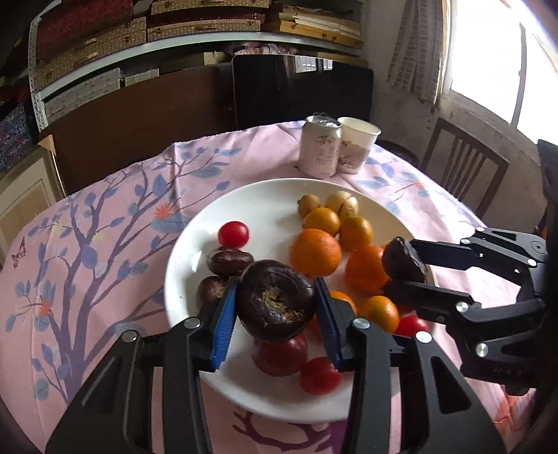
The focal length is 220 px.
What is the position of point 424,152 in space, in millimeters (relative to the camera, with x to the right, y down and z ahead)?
(993, -522, 1118)

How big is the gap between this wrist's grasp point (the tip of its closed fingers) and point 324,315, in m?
0.045

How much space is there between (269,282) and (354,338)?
0.053 metres

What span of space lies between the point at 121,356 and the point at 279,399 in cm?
11.0

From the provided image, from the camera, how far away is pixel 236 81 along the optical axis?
76.4 cm

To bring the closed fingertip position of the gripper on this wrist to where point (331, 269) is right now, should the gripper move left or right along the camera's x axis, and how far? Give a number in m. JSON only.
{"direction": "right", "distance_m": 0.049}

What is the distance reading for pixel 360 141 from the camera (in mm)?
301

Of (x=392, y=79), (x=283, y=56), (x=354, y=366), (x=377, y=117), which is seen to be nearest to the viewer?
(x=354, y=366)

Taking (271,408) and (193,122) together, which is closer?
(271,408)

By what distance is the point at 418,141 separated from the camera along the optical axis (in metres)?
1.125

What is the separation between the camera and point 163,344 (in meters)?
0.067

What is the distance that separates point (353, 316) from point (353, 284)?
0.103 m

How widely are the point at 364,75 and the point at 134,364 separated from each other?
154.5 cm

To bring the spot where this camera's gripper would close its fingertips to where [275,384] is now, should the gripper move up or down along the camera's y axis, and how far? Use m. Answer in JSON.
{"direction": "down", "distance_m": 0.079}

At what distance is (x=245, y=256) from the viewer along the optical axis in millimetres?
179

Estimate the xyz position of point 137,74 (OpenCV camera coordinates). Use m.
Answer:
(-0.604, -0.680, 0.602)

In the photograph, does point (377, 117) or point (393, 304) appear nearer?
point (393, 304)

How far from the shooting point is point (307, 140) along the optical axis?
300 mm

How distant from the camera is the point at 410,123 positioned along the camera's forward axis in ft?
3.639

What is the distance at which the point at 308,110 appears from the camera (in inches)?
40.42

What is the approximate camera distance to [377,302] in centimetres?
15.0

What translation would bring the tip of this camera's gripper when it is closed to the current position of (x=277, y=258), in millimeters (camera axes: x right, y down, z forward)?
(2, -6, 87)

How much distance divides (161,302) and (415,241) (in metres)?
0.228

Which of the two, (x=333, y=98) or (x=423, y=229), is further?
(x=333, y=98)

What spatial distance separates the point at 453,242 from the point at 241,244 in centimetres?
30.1

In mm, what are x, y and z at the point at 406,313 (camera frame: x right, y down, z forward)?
(118, 76, 158)

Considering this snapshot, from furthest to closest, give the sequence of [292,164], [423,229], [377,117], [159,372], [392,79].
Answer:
[377,117]
[392,79]
[292,164]
[423,229]
[159,372]
